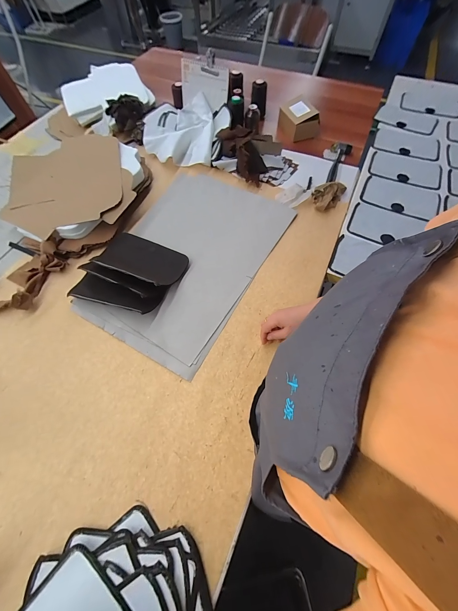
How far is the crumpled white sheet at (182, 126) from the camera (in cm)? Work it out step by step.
Endpoints: (200, 93), (200, 164)
Physical span ~ 25.5 cm
Span in the image = 164 - 93 = 71 px
Focal length ~ 240 px
Distance from the camera = focal length * physical span / span in the image = 240 * 25.5 / 71 = 86.2 cm
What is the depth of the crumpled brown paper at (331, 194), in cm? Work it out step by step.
Endpoints: (312, 192), (345, 192)
Physical span ~ 10.2 cm
Span in the image = 345 - 312 = 33 px
Distance from the camera = focal length * physical span / span in the image = 240 * 10.2 / 33 = 74.2 cm
